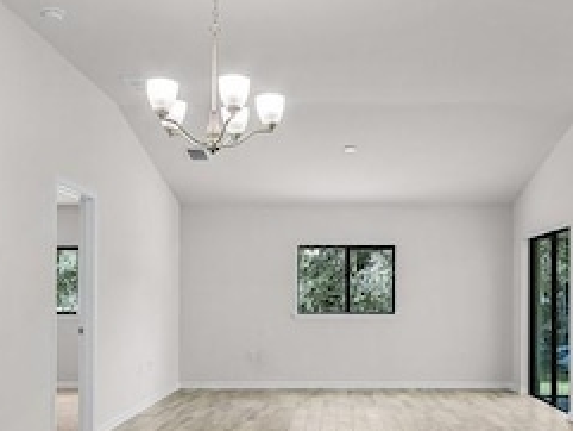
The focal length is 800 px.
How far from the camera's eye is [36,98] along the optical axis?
17.4 ft

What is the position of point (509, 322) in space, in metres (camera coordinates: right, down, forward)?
(2.87, 1.38, 9.93)

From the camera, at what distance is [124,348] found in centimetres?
748

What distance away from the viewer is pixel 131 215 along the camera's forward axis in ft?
25.7

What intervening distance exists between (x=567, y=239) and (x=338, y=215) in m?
3.16

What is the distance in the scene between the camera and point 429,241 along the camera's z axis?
10.2 metres

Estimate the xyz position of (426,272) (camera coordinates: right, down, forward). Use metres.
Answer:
(1.82, 0.75, 10.15)

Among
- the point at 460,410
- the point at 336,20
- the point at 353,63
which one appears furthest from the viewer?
the point at 460,410

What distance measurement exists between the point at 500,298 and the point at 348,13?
6.16 m

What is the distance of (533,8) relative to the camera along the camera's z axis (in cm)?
469

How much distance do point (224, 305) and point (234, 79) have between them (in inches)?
265

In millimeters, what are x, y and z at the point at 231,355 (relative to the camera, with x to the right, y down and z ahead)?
(-686, 1818, 10171)

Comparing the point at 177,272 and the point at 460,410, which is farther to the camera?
the point at 177,272

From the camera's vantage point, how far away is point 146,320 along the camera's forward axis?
8.32 metres

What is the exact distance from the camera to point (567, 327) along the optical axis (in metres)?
7.92

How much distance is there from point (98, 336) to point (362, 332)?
14.4 ft

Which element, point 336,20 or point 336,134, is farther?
point 336,134

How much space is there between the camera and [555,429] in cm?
662

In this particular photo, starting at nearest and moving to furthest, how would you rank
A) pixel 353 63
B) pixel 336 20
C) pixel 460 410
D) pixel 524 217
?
pixel 336 20 → pixel 353 63 → pixel 460 410 → pixel 524 217

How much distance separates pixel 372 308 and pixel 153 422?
3.83m

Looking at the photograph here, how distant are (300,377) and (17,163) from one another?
5962 mm

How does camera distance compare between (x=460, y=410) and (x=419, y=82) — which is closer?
(x=419, y=82)

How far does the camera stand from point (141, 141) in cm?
820
